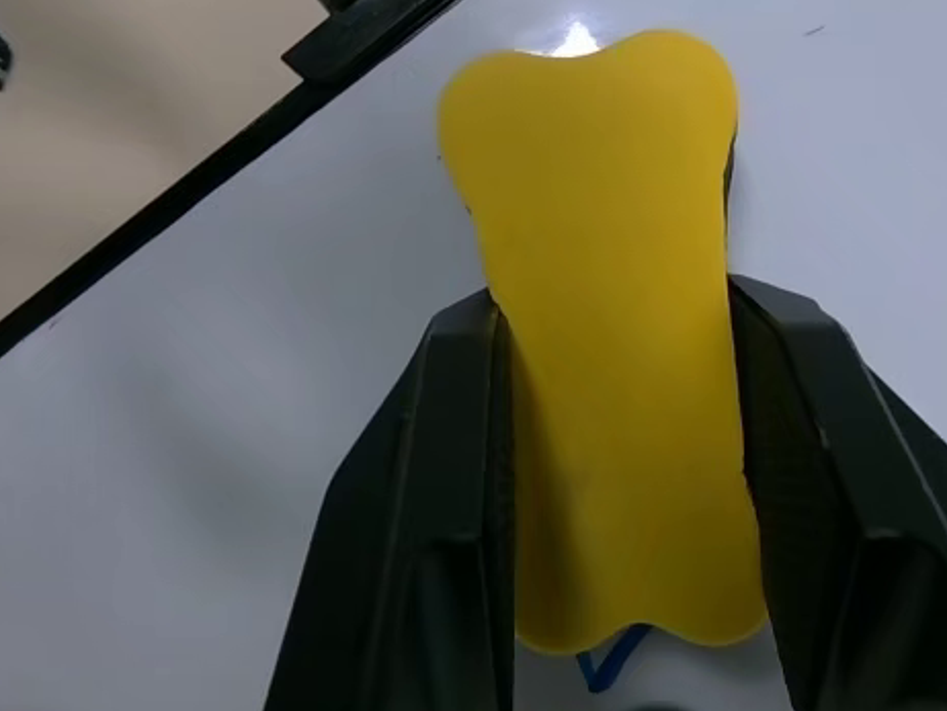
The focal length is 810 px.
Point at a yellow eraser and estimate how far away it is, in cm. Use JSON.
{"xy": [609, 367], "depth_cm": 8.9}
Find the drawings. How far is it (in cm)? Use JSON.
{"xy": [609, 660], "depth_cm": 9.4}
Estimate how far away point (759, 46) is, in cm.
11.6
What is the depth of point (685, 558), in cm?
8.5
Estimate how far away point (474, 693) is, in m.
0.070
